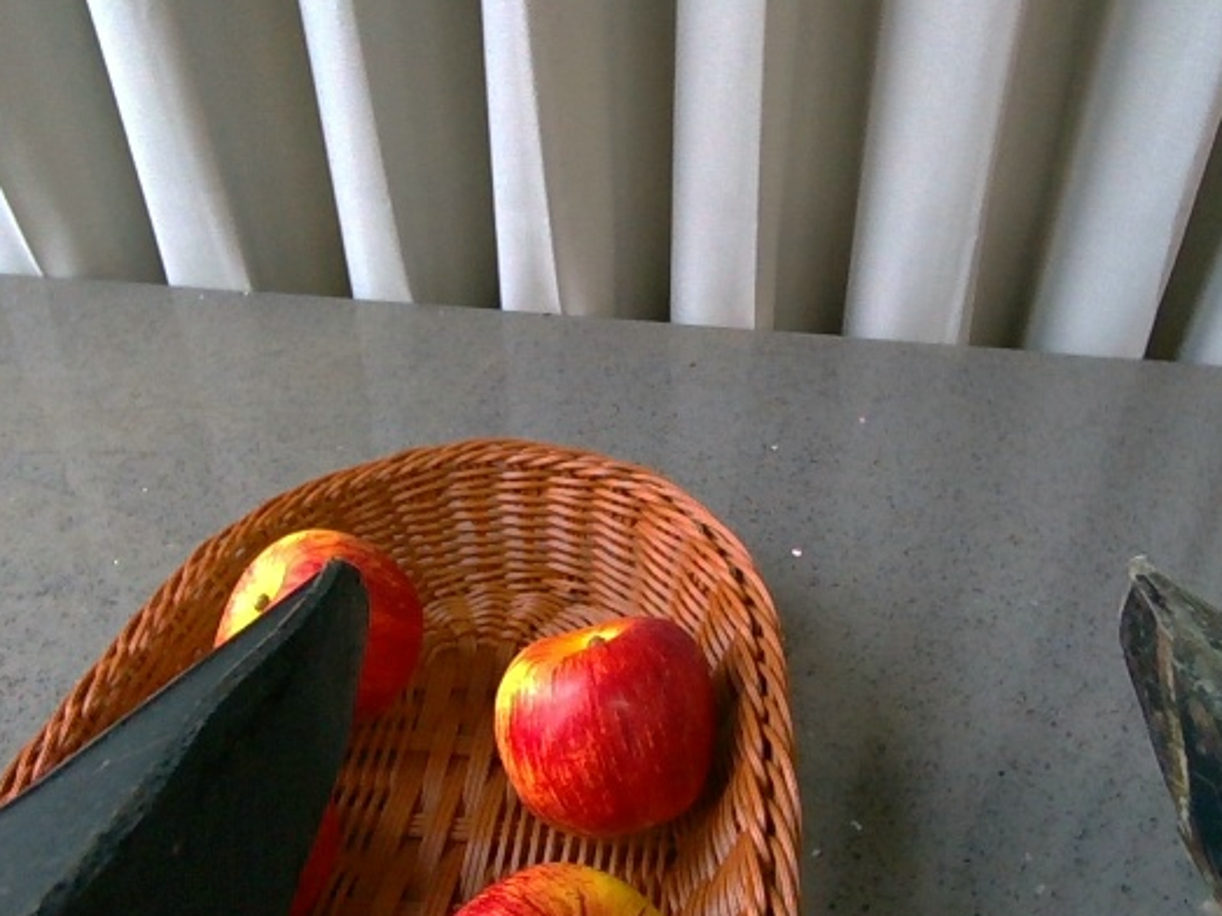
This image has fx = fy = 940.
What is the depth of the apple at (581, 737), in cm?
30.3
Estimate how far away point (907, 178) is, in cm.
61.7
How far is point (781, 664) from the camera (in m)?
0.317
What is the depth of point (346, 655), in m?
0.096
